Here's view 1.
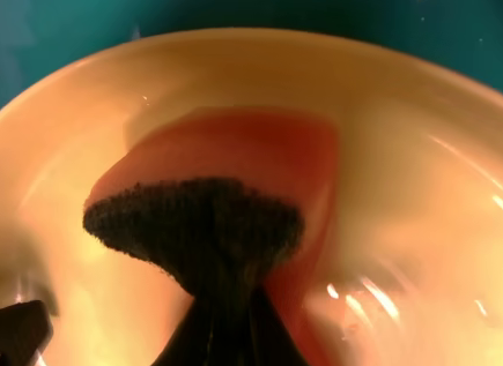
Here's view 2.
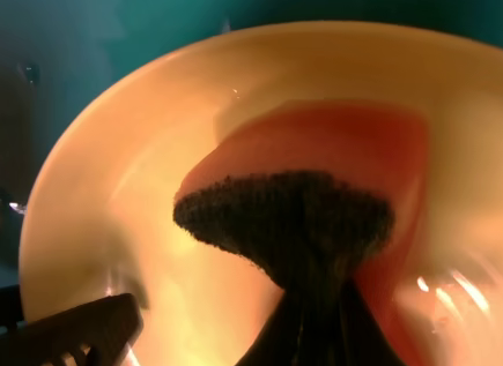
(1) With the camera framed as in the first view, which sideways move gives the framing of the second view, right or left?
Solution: Left
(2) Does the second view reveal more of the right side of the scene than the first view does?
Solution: No
